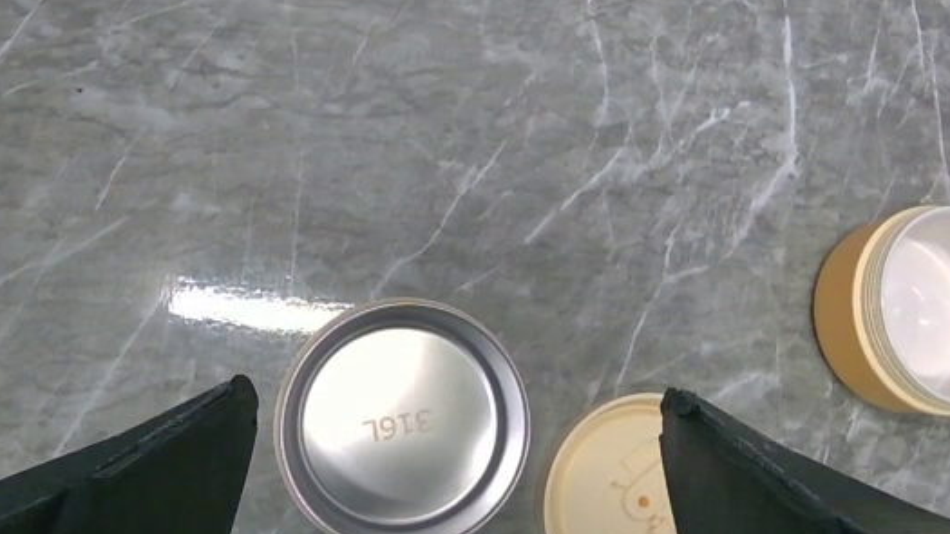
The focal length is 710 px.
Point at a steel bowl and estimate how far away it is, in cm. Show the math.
Position in the image: (404, 419)
Edge pixels: (275, 426), (529, 426)
Size in pixels = 529 - 275 = 254 px
Actual size ≈ 11.4 cm
Distance from the camera = focal length · actual size / size in pixels = 710 · 11.4 / 254 = 31.9 cm
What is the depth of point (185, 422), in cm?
11.7
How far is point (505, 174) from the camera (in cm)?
39.1
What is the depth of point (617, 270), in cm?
39.8
